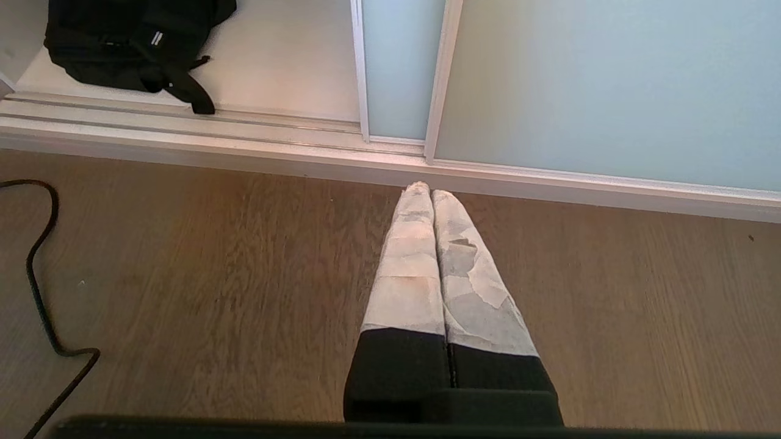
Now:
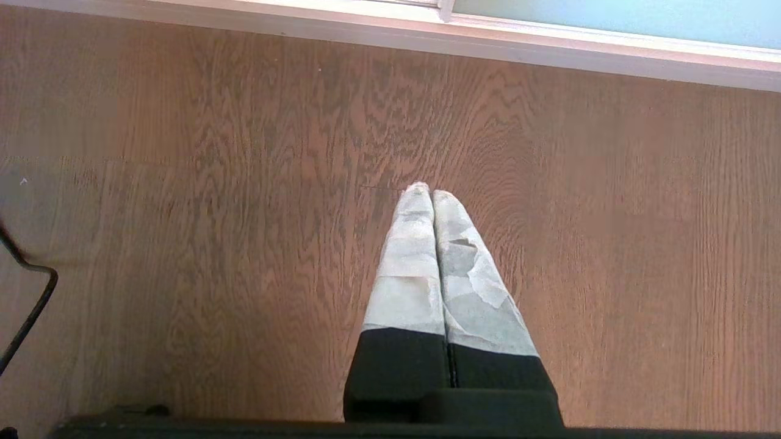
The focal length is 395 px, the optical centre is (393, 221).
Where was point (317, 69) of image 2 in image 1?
[330, 200]
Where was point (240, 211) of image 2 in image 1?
[258, 308]
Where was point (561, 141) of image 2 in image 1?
[522, 250]
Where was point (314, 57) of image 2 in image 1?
[328, 191]
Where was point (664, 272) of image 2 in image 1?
[628, 359]
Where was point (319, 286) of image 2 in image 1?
[322, 375]
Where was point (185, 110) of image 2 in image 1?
[224, 228]
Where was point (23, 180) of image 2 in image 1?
[81, 282]
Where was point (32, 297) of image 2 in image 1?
[57, 386]
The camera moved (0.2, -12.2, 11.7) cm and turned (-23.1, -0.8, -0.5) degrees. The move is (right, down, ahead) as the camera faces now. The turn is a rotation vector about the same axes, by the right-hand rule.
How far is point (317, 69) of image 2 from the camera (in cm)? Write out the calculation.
In image 1: (330, 200)
Lens distortion: small
With the camera's turn undone = (330, 200) rotated by (23.1, 0.8, 0.5) degrees = (330, 27)
Disparity in y = 27 - 69 = -42 px
Pixels from centre = 27 - 221 = -194 px
Depth = (focal length × move down - pixels from centre × move ahead) / disparity = (395 × (-12.2) - (-194) × 11.7) / (-42) = (-4819 - (-2269.8)) / (-42) = -2549.2 / (-42) = 60.7 cm
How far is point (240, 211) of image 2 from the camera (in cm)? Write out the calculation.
In image 1: (258, 308)
Lens distortion: small
With the camera's turn undone = (258, 308) rotated by (23.1, 0.8, 0.5) degrees = (265, 145)
Disparity in y = 145 - 211 = -66 px
Pixels from centre = 145 - 221 = -76 px
Depth = (focal length × move down - pixels from centre × move ahead) / disparity = (395 × (-12.2) - (-76) × 11.7) / (-66) = (-4819 - (-889.2)) / (-66) = -3929.8 / (-66) = 59.5 cm
